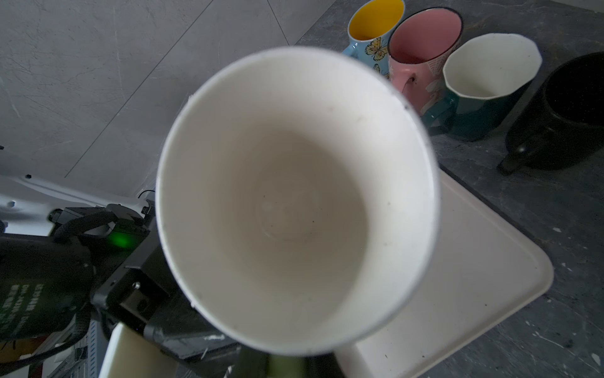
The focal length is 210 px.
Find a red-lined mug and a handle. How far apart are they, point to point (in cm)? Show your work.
Red-lined mug: pixel (424, 40), depth ~ 31.7 cm
Handle: pixel (535, 143), depth ~ 22.8 cm
Gap in the image plane ~ 17.4 cm
Depth gap = 31.7 - 22.8 = 8.9 cm
Total distance = sqrt(gap in the image plane**2 + depth gap**2) = sqrt(17.4**2 + 8.9**2) = 19.5 cm
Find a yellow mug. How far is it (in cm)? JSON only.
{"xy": [376, 19], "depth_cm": 36.4}
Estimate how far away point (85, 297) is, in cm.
15.6
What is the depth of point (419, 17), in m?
0.298
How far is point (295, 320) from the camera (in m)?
0.066
